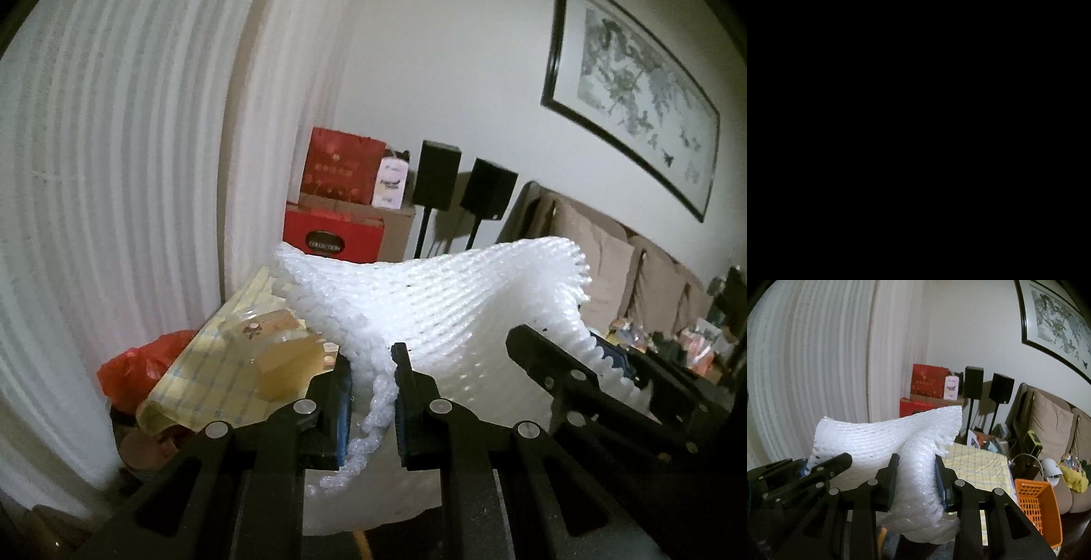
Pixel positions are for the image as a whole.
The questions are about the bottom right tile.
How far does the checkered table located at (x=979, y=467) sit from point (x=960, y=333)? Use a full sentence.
The checkered table located at (x=979, y=467) lies at a distance from point (x=960, y=333) of about 106.5 cm.
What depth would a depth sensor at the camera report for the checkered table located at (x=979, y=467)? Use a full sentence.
The estimated depth of the checkered table located at (x=979, y=467) from the camera is 41.8 cm.
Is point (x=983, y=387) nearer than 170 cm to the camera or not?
Yes
